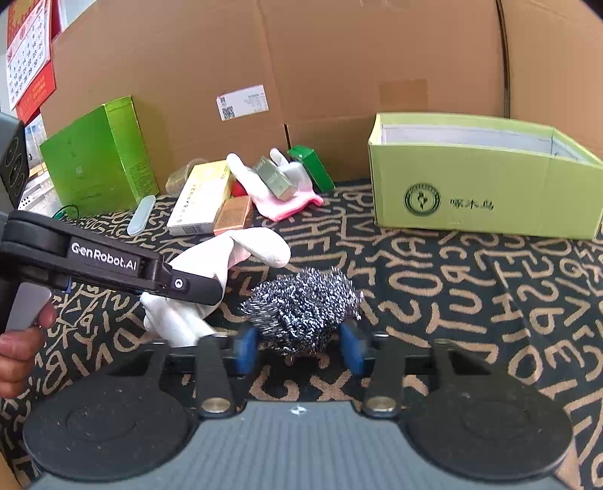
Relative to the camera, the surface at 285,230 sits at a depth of 30 centimeters.
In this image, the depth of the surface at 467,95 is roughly 29 centimeters.
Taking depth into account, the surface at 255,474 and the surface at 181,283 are 11 centimeters apart.
